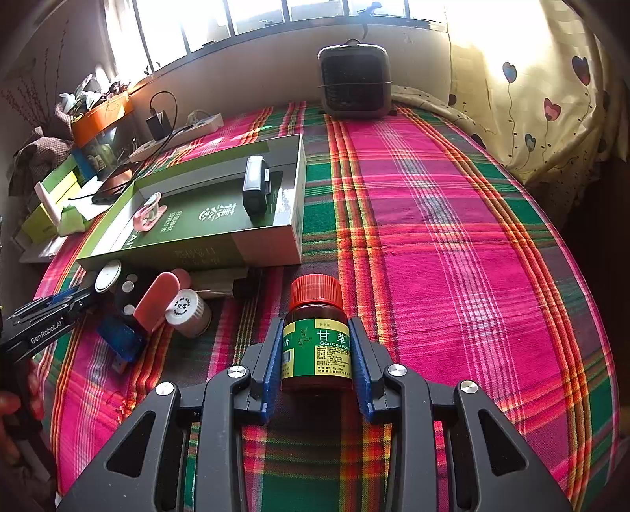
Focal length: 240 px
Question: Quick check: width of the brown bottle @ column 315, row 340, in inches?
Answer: approximately 1.1 in

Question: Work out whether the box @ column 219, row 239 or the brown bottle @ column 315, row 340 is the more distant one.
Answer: the box

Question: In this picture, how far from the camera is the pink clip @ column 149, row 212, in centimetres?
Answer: approximately 22.0 cm

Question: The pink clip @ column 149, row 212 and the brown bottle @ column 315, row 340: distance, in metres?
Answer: approximately 0.237 m

